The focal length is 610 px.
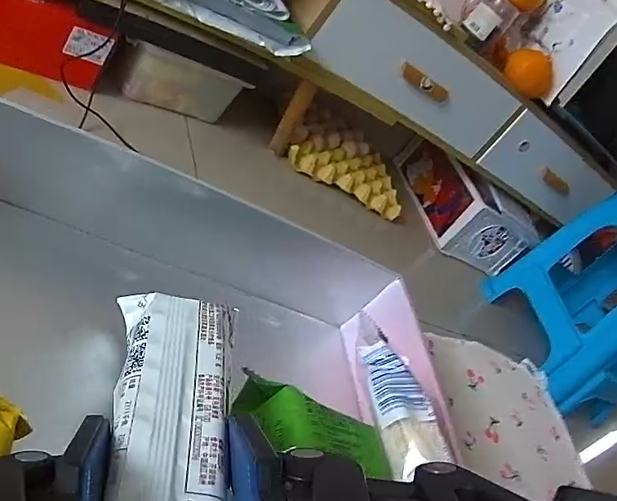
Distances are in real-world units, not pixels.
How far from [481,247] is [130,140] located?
2.835ft

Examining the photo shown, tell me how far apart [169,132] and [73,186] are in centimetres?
79.3

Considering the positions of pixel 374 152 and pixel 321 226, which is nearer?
pixel 321 226

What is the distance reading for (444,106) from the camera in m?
1.128

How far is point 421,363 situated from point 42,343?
16.0 centimetres

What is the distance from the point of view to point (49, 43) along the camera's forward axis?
0.826 m

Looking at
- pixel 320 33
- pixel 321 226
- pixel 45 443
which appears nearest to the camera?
pixel 45 443

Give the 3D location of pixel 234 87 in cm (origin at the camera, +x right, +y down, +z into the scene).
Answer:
(-12.2, -28.6, 103.9)

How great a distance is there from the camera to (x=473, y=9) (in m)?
1.061

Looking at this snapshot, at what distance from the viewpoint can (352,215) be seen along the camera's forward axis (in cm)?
119.7

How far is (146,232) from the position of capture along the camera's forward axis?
0.801 feet

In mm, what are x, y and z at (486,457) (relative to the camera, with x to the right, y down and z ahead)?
(108, 116, 332)

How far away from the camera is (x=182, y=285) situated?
0.839ft

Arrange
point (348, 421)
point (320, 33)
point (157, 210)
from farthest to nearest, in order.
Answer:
1. point (320, 33)
2. point (157, 210)
3. point (348, 421)

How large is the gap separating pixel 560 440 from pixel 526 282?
98.4 centimetres

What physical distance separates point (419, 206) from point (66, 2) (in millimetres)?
932

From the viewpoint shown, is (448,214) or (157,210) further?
(448,214)

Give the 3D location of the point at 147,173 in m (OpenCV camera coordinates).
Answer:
(-0.062, -0.030, 0.229)

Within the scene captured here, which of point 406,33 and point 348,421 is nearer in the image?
point 348,421

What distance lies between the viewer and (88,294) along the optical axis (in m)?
0.217

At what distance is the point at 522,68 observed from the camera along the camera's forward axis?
1.121m

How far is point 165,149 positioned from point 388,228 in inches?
20.89

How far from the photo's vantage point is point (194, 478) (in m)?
0.128
